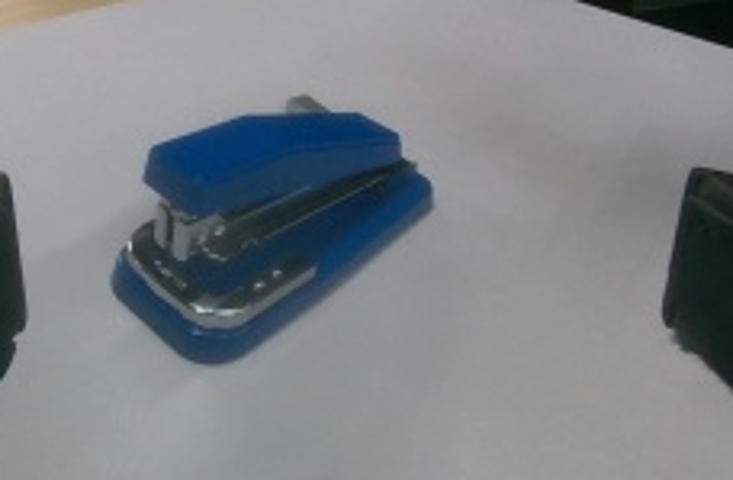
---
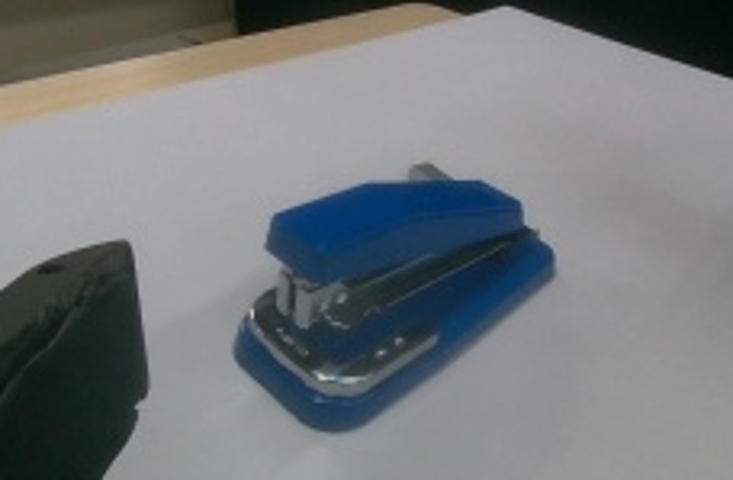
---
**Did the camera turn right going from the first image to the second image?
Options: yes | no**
no

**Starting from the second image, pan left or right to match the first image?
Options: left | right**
right

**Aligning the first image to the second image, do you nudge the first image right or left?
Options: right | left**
right

